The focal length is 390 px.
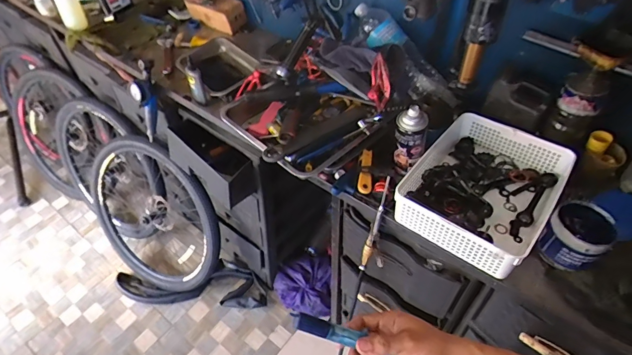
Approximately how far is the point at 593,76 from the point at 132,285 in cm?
171.0

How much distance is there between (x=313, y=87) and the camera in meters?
0.930

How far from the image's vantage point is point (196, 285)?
1548mm

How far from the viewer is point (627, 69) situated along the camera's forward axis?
0.721m

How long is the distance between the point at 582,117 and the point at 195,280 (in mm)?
1359

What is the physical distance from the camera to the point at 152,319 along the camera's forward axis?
155.5 cm

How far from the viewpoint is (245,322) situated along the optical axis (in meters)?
1.542

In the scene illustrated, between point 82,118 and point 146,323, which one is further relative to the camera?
point 82,118

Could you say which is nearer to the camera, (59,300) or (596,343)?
(596,343)

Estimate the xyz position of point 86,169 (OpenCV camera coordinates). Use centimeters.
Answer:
(-106.8, -3.6, 182.2)

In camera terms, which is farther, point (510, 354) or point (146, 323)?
point (146, 323)

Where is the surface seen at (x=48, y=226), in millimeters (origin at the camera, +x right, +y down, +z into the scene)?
(-1277, 236, 1873)

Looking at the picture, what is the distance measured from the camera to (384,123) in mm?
950

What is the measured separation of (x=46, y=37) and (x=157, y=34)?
2.303ft

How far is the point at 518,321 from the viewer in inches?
30.73

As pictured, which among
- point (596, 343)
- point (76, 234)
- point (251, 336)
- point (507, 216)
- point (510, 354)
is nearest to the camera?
point (510, 354)

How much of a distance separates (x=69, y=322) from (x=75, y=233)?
1.526ft

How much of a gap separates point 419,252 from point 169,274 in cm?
123.6

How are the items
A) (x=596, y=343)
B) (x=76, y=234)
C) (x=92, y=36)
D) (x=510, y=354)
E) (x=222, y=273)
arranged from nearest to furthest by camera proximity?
(x=510, y=354) → (x=596, y=343) → (x=92, y=36) → (x=222, y=273) → (x=76, y=234)

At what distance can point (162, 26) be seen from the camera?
1.388 meters

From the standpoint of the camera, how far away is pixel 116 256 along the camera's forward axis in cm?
173.5

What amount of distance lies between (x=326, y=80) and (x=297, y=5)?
312mm

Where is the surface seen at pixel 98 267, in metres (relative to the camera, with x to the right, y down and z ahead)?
(-0.952, 0.394, 1.717)
